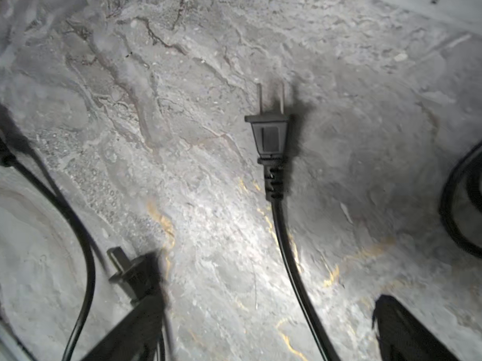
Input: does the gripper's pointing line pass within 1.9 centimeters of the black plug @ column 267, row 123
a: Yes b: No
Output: b
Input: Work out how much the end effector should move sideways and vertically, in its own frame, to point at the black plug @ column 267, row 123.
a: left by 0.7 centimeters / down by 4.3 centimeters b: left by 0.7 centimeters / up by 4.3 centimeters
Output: b
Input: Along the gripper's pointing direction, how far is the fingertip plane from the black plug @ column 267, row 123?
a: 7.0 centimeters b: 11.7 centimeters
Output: a
